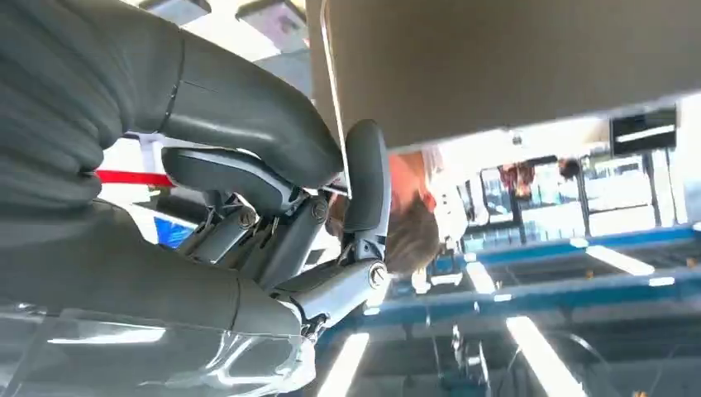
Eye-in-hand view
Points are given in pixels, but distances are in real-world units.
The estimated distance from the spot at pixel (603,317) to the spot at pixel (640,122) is 6.2 ft.
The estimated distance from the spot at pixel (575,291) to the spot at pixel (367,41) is 13.9 ft.
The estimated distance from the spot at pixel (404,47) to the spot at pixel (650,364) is 12.2 ft.
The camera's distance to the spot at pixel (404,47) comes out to 0.9 ft.
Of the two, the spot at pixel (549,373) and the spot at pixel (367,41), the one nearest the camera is the spot at pixel (367,41).
